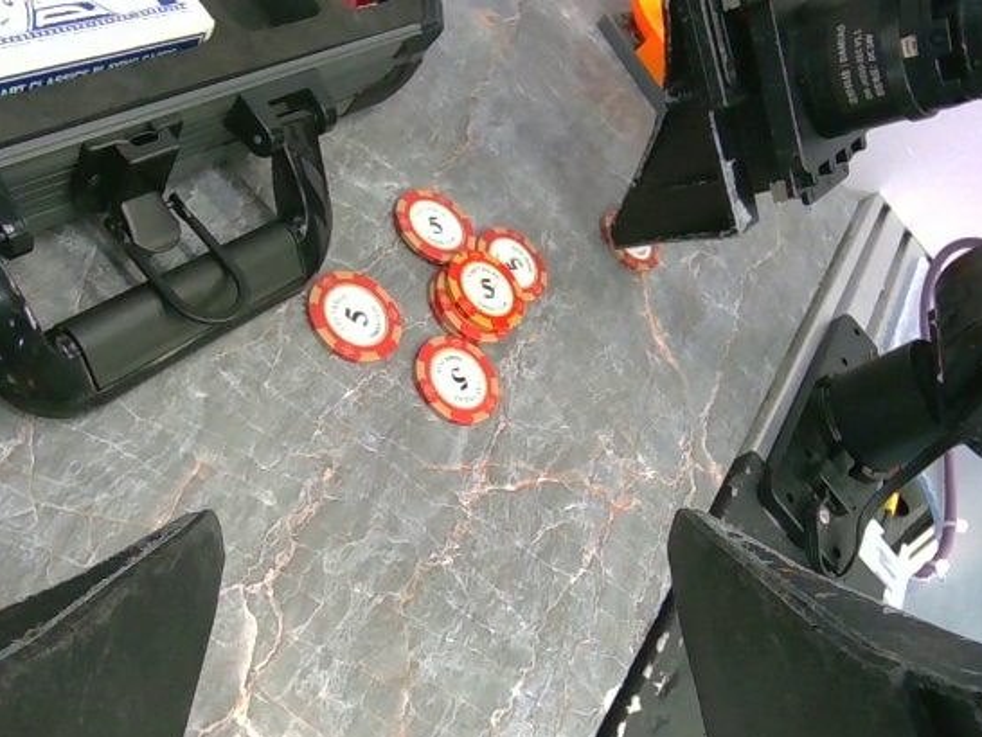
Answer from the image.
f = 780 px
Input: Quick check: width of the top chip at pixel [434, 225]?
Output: ~3.4 centimeters
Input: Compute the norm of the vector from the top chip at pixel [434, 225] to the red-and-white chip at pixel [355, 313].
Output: ~6.7 centimeters
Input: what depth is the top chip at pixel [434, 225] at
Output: ~34.6 centimeters
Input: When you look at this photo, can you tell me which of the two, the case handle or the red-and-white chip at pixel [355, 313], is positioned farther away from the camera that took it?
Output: the red-and-white chip
